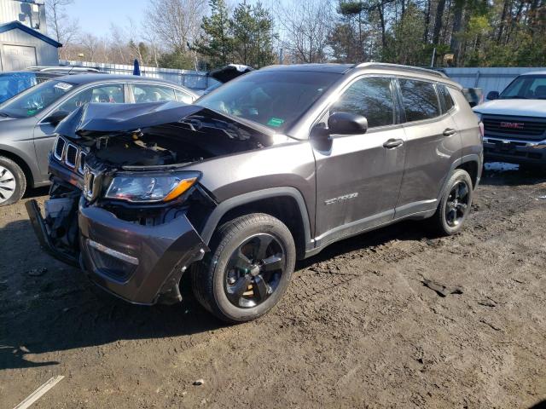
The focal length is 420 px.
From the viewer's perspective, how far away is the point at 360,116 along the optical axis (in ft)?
10.5

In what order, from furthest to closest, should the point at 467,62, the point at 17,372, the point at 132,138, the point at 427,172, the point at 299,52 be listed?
the point at 299,52 → the point at 467,62 → the point at 427,172 → the point at 132,138 → the point at 17,372

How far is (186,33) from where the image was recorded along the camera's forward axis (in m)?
41.0

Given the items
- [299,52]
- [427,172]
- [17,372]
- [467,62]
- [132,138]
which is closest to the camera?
[17,372]

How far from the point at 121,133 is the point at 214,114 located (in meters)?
0.62

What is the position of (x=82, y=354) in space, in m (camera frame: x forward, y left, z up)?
(2.70, 1.23, -0.97)

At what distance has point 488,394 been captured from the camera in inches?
97.4

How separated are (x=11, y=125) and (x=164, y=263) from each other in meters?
4.18

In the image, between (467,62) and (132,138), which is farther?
(467,62)

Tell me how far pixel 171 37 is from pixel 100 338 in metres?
43.3

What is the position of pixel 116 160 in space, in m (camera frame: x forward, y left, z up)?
(2.88, 1.08, 0.30)

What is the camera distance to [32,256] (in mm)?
3994

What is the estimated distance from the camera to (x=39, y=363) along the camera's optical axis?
8.53 ft

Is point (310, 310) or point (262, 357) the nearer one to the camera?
point (262, 357)

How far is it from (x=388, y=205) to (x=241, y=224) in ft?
5.63

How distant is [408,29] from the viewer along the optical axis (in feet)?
84.9

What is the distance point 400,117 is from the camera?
3.96 metres

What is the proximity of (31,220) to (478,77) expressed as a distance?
1799 cm

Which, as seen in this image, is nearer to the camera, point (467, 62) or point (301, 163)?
point (301, 163)

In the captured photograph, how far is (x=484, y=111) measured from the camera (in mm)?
8523

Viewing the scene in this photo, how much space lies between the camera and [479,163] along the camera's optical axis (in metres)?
5.06

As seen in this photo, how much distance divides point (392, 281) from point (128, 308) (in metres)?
2.28

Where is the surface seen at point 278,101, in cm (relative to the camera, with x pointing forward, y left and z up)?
(356, -5, 87)
